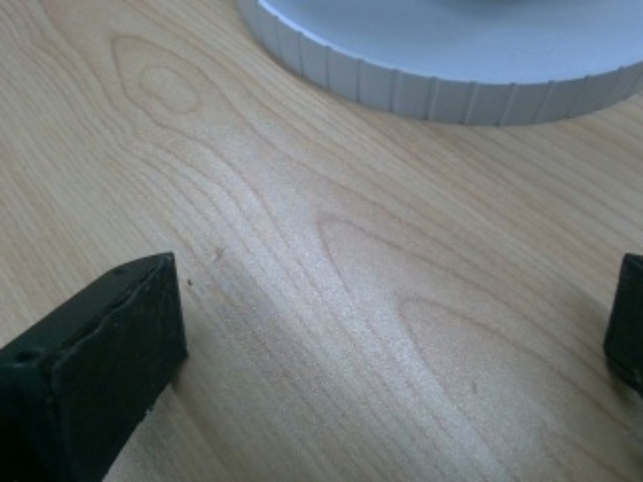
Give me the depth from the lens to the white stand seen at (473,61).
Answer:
It's 11 cm away.
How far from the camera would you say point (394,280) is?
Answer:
Estimated at 10 cm.
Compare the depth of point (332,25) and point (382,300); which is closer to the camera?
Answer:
I'd say point (382,300).
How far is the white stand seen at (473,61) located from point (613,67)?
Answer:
Somewhere around 4 cm.
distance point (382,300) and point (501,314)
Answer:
approx 3 cm
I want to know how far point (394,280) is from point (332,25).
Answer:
Around 7 cm.
